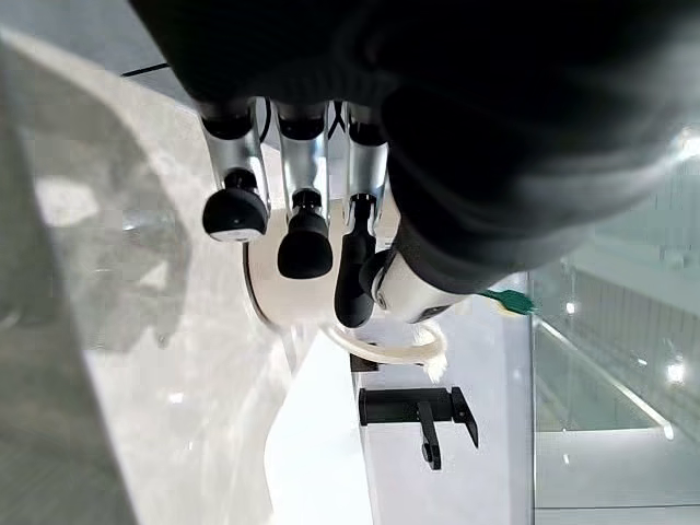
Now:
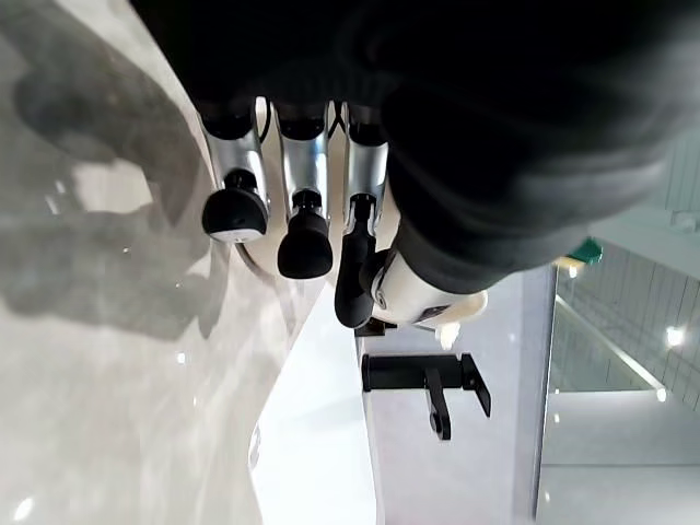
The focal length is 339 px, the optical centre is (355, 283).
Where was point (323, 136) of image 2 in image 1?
on the gripper
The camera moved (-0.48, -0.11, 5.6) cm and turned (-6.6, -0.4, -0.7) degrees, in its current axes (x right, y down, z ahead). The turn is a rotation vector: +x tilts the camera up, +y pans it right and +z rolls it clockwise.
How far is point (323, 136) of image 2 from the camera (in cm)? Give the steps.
Same point in image 1: it moves with the camera, so can't triangulate
Depth by eye ~ 12.7 cm
